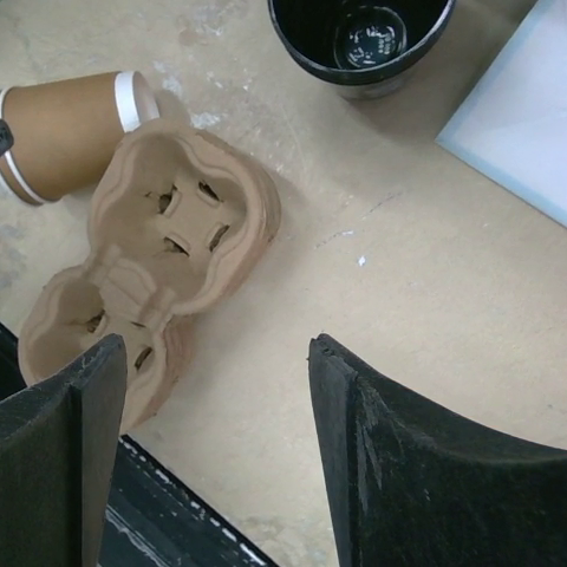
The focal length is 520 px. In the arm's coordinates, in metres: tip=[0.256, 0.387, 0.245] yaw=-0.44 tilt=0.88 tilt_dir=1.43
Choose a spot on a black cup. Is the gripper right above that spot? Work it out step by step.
Black cup: pixel (353, 40)
Going straight down, the gripper lands at: (327, 292)
Offset right in the picture ≈ 0.018 m
Offset up in the picture ≈ 0.163 m
Picture right, in the arm's axes = (cos(yaw), sin(yaw)) = (cos(-0.44), sin(-0.44)) = (0.905, -0.426)
Picture up, in the arm's axes = (-sin(yaw), cos(yaw)) = (0.426, 0.905)
Move = offset right × picture right + offset up × picture up = 0.018 × (0.905, -0.426) + 0.163 × (0.426, 0.905) = (0.086, 0.140) m
Target = tip + move = (0.256, 0.387) + (0.086, 0.140) = (0.342, 0.527) m
Distance to move = √(0.086² + 0.140²) = 0.164 m
Lined up (within 0.02 m)? 0.164 ≥ 0.02, so no
